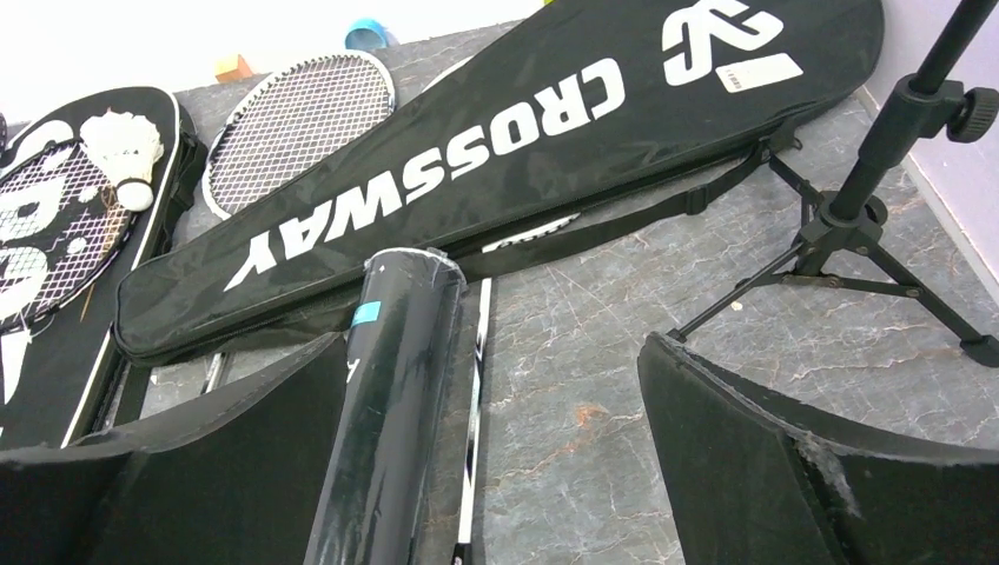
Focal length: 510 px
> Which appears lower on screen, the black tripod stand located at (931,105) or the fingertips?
The fingertips are lower in the shot.
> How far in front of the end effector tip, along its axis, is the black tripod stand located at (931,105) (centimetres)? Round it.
About 11 cm, forward only.
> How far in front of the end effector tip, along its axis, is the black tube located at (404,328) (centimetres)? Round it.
About 9 cm, forward only.
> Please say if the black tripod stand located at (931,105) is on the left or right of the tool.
From what I can see, right.
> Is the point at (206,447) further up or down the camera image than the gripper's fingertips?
The point at (206,447) is further down in the camera image.
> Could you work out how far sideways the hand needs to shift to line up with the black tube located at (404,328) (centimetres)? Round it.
5 cm left or so.
